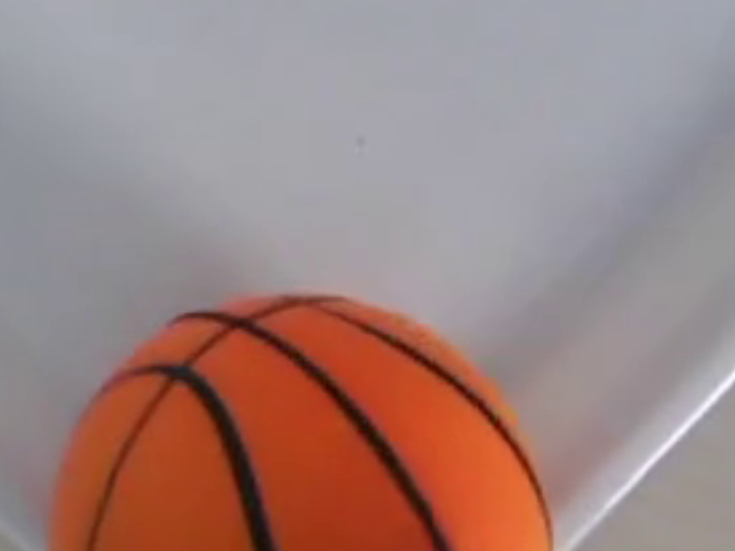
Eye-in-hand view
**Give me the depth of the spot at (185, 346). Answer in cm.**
From the lens, the spot at (185, 346) is about 14.2 cm away.

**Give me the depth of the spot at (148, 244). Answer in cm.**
From the lens, the spot at (148, 244) is about 18.7 cm away.

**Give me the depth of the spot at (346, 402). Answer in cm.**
From the lens, the spot at (346, 402) is about 13.5 cm away.

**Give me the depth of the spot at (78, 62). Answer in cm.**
From the lens, the spot at (78, 62) is about 18.8 cm away.

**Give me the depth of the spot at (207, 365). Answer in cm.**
From the lens, the spot at (207, 365) is about 13.9 cm away.

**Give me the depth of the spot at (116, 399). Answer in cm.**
From the lens, the spot at (116, 399) is about 14.3 cm away.

